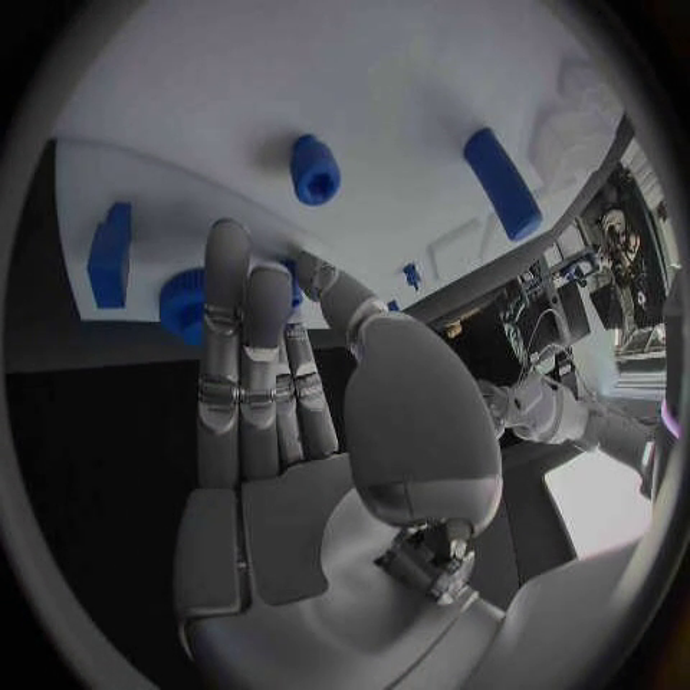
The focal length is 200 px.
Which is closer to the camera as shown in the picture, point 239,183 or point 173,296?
point 239,183

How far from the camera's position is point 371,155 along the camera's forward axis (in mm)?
63

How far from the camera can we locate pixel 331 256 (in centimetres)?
12.6

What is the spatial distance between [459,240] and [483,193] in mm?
52

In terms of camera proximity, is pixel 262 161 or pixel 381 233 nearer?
pixel 262 161

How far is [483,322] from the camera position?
229.5 cm

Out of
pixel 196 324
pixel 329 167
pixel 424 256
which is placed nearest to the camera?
pixel 329 167

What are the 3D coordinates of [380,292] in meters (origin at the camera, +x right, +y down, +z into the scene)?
(0.048, -0.049, 0.220)

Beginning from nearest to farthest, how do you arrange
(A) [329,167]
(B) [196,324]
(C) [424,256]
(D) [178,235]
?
(A) [329,167], (D) [178,235], (B) [196,324], (C) [424,256]

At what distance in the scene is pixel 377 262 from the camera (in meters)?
0.154

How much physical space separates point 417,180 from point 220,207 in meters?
0.093

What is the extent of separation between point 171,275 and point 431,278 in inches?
10.50

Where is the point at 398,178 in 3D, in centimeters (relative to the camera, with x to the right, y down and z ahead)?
(2.9, -6.4, 7.7)

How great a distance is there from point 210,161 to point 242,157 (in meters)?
0.011

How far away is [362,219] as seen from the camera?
0.100 metres

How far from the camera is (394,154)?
6.4cm

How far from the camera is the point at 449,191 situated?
0.301ft

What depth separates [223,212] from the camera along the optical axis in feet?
0.223

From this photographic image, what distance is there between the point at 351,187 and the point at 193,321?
0.104m

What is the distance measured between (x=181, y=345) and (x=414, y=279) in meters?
0.248

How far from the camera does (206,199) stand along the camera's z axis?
59 mm

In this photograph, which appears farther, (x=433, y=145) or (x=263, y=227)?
(x=263, y=227)

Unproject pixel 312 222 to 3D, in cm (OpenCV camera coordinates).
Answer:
(-1.3, -5.0, 9.1)
